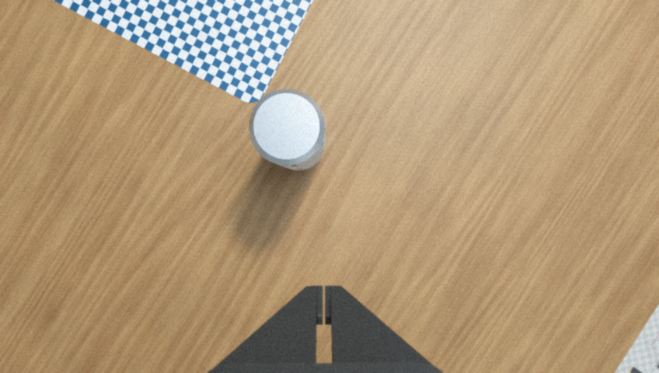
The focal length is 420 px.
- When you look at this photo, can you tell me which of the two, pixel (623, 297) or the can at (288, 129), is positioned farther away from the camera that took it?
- pixel (623, 297)
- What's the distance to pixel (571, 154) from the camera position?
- 427 millimetres
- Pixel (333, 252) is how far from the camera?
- 425 millimetres
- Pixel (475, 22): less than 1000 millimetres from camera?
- yes
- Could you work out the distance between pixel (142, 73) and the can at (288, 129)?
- 218 millimetres
